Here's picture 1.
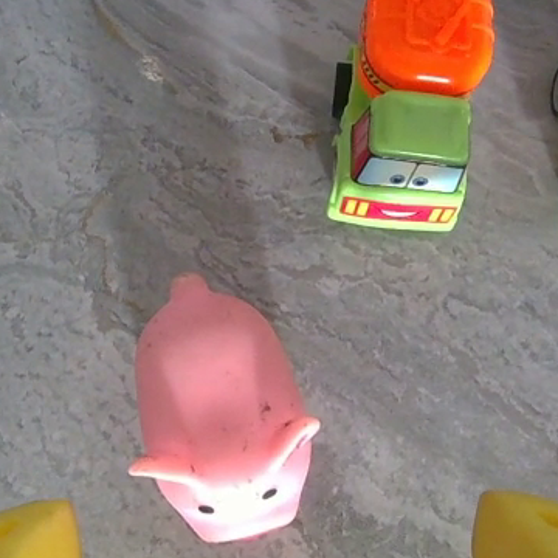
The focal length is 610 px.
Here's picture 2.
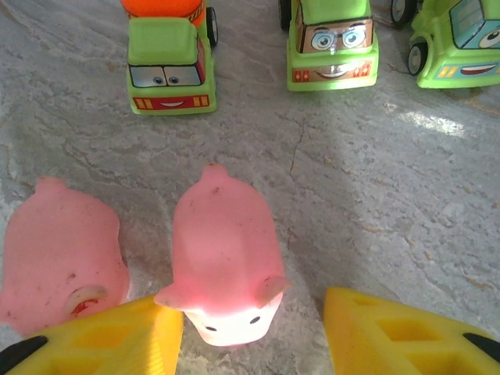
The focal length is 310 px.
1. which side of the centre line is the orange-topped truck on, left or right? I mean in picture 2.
left
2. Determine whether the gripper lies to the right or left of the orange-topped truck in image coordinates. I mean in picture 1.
left
